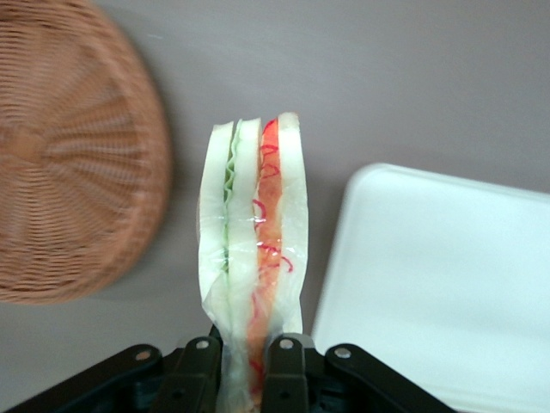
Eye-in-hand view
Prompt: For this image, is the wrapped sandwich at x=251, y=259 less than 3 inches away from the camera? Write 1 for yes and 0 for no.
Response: 0

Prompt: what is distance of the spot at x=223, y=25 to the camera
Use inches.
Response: Estimated at 11.8 inches.

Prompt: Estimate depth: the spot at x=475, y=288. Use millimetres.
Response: I'd say 361 millimetres.

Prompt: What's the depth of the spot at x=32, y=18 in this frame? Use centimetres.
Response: Depth: 28.4 centimetres.

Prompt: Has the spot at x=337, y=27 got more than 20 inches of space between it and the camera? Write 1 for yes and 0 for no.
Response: 0

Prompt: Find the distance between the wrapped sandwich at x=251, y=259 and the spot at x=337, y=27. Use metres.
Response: Estimated: 0.256 metres.

